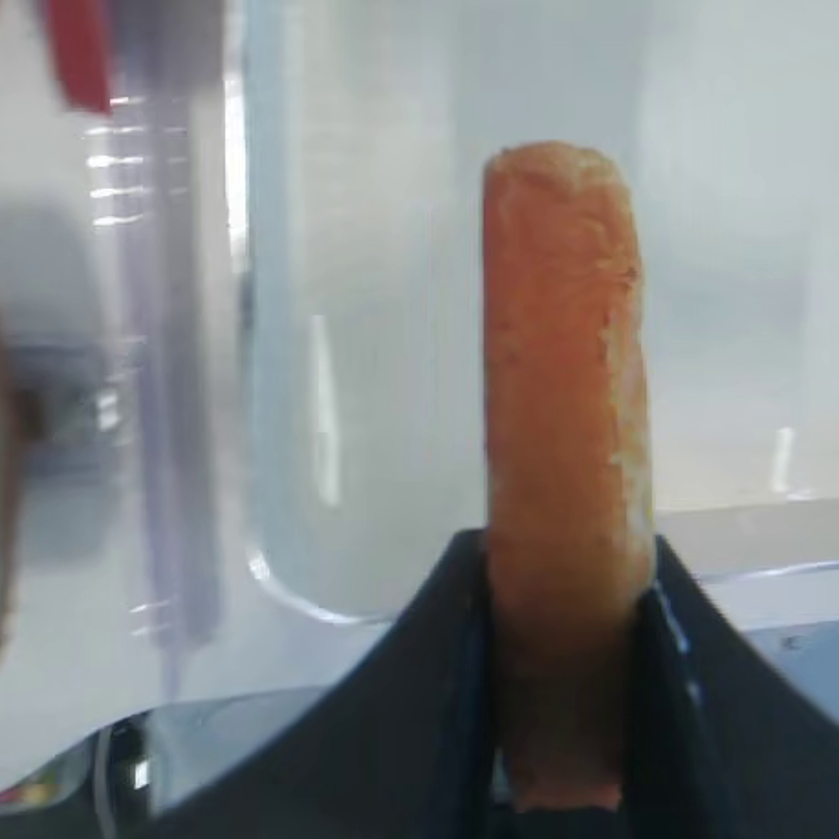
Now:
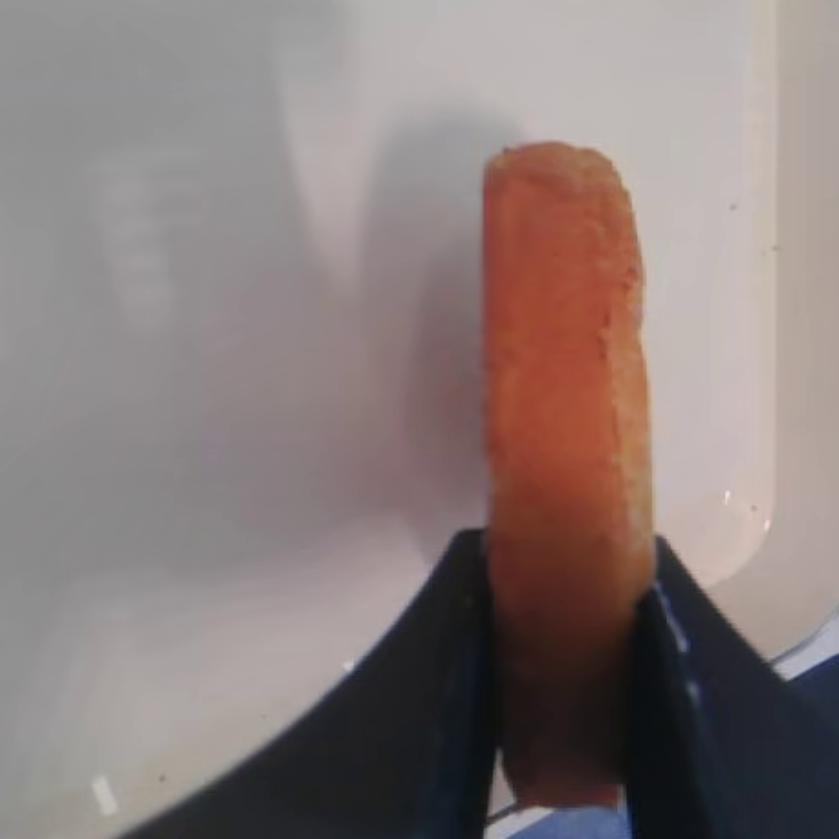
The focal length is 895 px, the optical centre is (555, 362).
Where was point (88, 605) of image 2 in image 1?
hidden
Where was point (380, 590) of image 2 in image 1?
[717, 397]
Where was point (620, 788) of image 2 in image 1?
on the gripper
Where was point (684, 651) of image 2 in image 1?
on the gripper
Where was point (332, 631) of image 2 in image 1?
[681, 414]
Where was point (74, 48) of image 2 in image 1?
[624, 0]
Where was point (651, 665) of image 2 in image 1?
on the gripper
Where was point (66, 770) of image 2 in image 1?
hidden
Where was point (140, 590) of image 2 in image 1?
hidden
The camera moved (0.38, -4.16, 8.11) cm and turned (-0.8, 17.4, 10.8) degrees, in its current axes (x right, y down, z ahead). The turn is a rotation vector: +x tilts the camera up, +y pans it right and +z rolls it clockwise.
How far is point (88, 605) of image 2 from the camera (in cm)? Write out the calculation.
Match in image 1: hidden, so can't triangulate
Depth ~ 15.3 cm
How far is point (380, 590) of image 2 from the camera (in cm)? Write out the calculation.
Match in image 1: (717, 397)
Lens distortion: small
Corrected for the turn = (717, 397) rotated by (0.8, -17.4, -10.8) degrees = (447, 379)
Disparity in y = 379 - 590 = -211 px
Pixels from centre = 379 - 362 = 17 px
Depth = (focal length * move down - pixels from centre * move ahead) / disparity = (895 * (-4.16) - 17 * 8.11) / (-211) = (-3723.2 - 137.87) / (-211) = -3861.07 / (-211) = 18.3 cm
